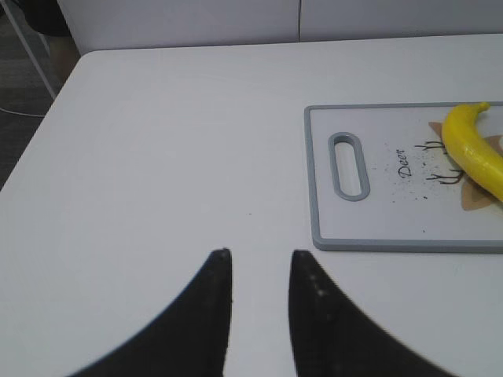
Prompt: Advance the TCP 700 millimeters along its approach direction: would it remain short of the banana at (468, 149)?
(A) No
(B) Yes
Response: A

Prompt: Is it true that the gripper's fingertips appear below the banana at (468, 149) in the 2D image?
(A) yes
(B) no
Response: A

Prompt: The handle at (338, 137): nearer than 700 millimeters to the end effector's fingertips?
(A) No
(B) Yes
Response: B

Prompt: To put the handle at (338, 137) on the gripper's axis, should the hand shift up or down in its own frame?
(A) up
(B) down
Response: B

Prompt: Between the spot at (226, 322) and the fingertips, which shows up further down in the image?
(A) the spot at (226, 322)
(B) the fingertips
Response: A

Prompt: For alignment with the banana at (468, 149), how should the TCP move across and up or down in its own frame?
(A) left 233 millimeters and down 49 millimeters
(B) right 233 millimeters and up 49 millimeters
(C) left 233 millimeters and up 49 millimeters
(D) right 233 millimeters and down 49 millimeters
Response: D

